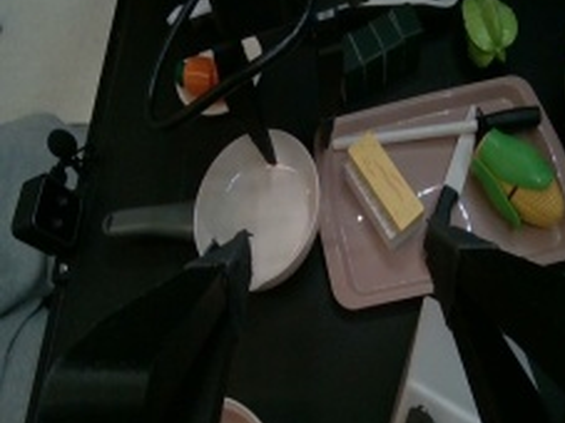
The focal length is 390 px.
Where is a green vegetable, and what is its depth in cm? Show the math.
Pixel: (489, 26)
Edges: (467, 27), (516, 20)
Span in pixels = sqrt((516 - 467)^2 + (27 - 20)^2) = 49 px
True span: about 5.0 cm
Depth = focal length * true span / span in pixels = 390 * 5.0 / 49 = 39.8 cm
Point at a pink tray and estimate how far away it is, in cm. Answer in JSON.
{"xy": [364, 272], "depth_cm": 34.2}
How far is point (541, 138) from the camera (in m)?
0.36
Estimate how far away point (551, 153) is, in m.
0.36
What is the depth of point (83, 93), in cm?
129.1
